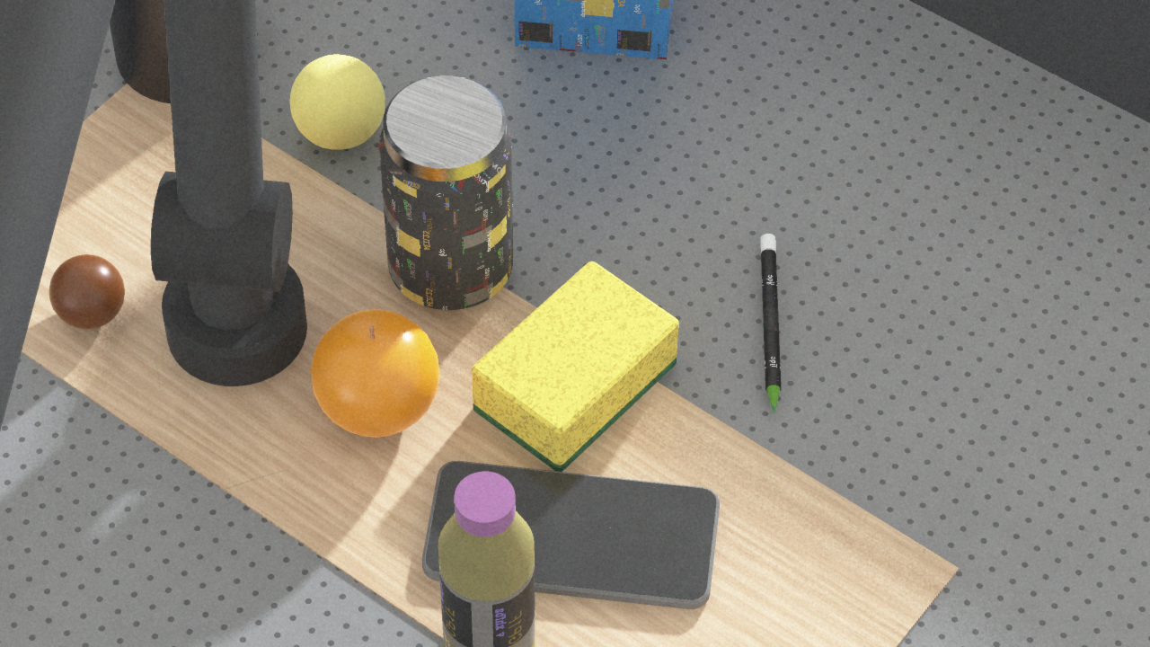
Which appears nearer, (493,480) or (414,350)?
(493,480)

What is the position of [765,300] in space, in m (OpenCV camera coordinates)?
(0.110, -0.013, 1.617)

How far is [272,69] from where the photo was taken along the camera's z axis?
1731 millimetres

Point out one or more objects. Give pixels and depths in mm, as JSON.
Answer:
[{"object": "sponge", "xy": [575, 366], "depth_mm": 1545}, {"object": "pen", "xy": [770, 318], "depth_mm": 1608}]

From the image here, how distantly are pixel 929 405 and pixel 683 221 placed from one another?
19.0 cm

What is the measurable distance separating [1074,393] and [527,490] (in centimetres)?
31.9

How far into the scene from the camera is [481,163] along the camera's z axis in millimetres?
1522

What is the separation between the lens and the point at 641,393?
5.182 ft

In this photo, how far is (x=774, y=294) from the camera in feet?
5.315

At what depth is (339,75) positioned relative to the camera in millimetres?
1653

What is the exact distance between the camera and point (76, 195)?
166.8 centimetres

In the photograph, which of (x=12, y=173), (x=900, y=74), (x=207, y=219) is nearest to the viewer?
(x=12, y=173)

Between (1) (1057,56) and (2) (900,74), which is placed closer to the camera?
(2) (900,74)

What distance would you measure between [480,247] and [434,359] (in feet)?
0.245

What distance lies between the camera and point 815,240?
5.428ft

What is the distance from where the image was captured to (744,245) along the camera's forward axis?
5.418 ft

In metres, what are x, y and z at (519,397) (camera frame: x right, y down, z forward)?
(-0.030, 0.041, 1.532)

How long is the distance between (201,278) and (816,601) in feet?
1.233
